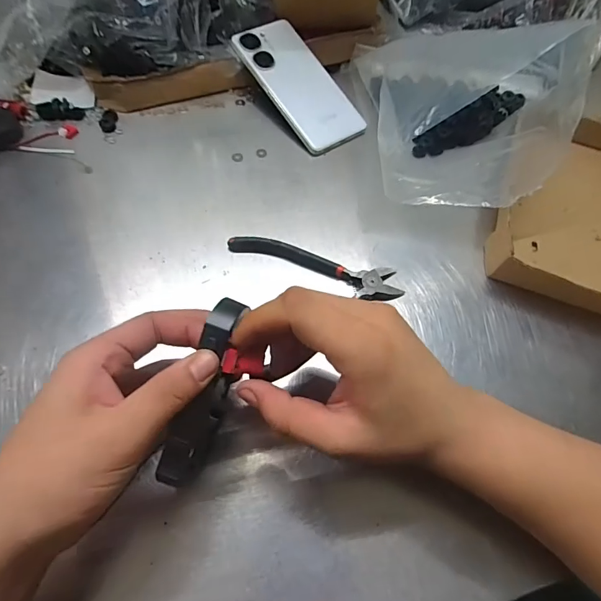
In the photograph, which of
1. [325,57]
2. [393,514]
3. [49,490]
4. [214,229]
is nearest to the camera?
[49,490]

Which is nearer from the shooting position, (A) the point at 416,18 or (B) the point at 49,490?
(B) the point at 49,490

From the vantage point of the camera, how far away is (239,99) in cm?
46.7

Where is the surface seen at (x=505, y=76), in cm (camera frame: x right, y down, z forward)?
(23.8, -25.9, 47.8)

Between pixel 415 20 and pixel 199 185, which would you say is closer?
pixel 199 185

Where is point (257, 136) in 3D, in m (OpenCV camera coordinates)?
(-0.045, -0.173, 0.436)

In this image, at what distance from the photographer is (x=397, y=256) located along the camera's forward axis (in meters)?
0.373

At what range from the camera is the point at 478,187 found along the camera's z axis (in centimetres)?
37.8

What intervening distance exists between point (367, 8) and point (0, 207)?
0.455m

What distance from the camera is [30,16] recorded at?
41.9 cm

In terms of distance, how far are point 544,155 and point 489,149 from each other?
7.2cm

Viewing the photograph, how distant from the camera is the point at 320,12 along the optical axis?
1.598 ft

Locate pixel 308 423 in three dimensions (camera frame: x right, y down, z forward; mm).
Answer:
(4, 64, 214)

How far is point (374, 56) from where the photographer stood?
19.33 inches

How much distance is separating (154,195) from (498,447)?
0.344 m

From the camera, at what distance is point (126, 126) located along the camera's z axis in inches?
17.02

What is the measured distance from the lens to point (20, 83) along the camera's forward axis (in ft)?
1.473

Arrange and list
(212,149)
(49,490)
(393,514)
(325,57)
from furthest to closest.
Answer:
(325,57) → (212,149) → (393,514) → (49,490)

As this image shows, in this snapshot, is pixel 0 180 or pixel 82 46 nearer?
pixel 0 180

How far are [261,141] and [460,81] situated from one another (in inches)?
10.01

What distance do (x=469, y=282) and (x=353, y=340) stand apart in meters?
0.210

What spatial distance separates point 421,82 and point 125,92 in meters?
0.338

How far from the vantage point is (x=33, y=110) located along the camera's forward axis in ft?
1.396
